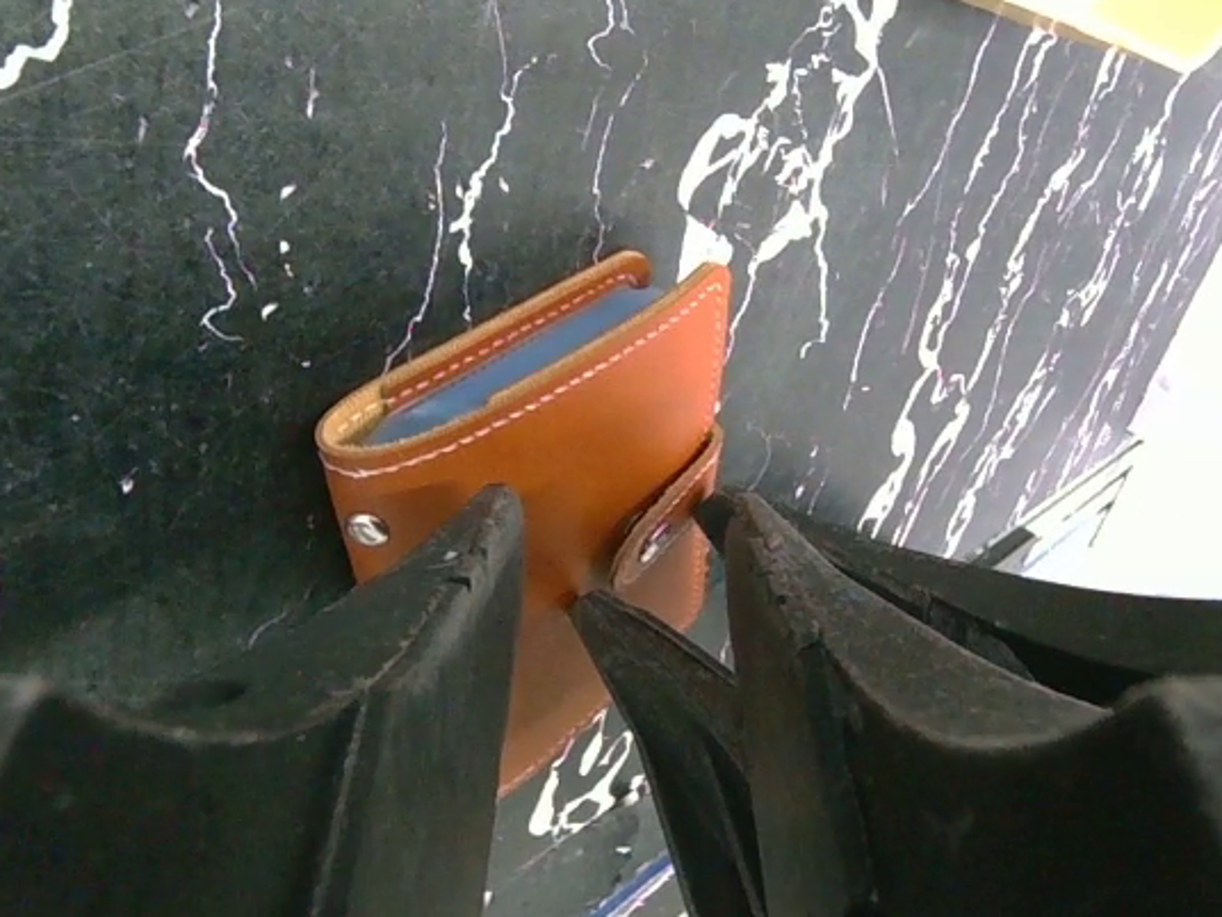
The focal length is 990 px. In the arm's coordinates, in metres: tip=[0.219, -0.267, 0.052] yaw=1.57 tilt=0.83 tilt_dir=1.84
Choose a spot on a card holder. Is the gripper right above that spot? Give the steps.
Card holder: at (564, 441)
Going straight down, the gripper lands at: (543, 444)
Error right in the image ≈ 0.005 m
Error up in the image ≈ -0.002 m
Image right, in the arm's axes = (cos(yaw), sin(yaw)) = (cos(1.57), sin(1.57)) = (0.001, 1.000)
Image up, in the arm's axes = (-sin(yaw), cos(yaw)) = (-1.000, 0.001)
Move = error right · image right + error up · image up = 0.005 · (0.001, 1.000) + (-0.002) · (-1.000, 0.001) = (0.002, 0.005) m
Target = tip + move = (0.219, -0.267) + (0.002, 0.005) = (0.221, -0.262) m
Length of the move = √(0.002² + 0.005²) = 0.005 m
Lined up (within 0.02 m)? 0.005 < 0.02, so yes
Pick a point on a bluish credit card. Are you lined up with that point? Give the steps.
Bluish credit card: at (514, 363)
Going straight down, the gripper lands at: (543, 444)
Error right in the image ≈ 0.005 m (measured parallel to the ground, though from here the point appears left of the landing spot)
Error up in the image ≈ 0.008 m
Image right, in the arm's axes = (cos(yaw), sin(yaw)) = (cos(1.57), sin(1.57)) = (0.001, 1.000)
Image up, in the arm's axes = (-sin(yaw), cos(yaw)) = (-1.000, 0.001)
Move = error right · image right + error up · image up = 0.005 · (0.001, 1.000) + 0.008 · (-1.000, 0.001) = (-0.008, 0.005) m
Target = tip + move = (0.219, -0.267) + (-0.008, 0.005) = (0.211, -0.262) m
Length of the move = √((-0.008)² + 0.005²) = 0.009 m
Lined up (within 0.02 m)? 0.009 < 0.02, so yes
